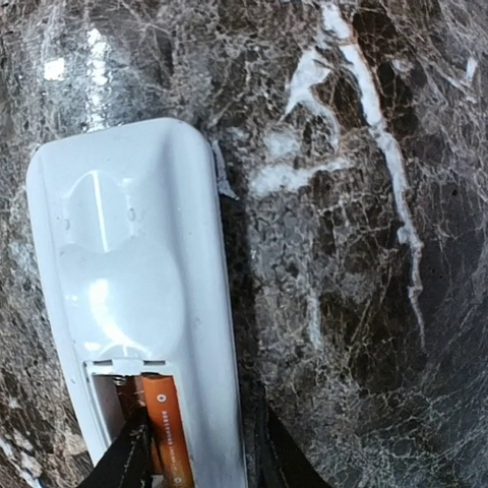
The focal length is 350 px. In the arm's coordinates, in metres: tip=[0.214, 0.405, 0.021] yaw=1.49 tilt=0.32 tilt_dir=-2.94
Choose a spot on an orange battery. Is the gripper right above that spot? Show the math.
Orange battery: pixel (161, 393)
Where the gripper would land: (203, 421)
Gap right in the image ≈ -0.009 m
Gap up in the image ≈ 0.017 m
Image right, in the arm's axes = (cos(yaw), sin(yaw)) = (cos(1.49), sin(1.49)) = (0.081, 0.997)
Image up, in the arm's axes = (-sin(yaw), cos(yaw)) = (-0.997, 0.081)
Move = gap right × image right + gap up × image up = -0.009 × (0.081, 0.997) + 0.017 × (-0.997, 0.081) = (-0.018, -0.008) m
New position = tip + move = (0.214, 0.405) + (-0.018, -0.008) = (0.196, 0.397) m
Length of the move = √((-0.018)² + (-0.008)²) = 0.01970 m
Lined up (within 0.02 m)? 0.01970 < 0.02, so yes
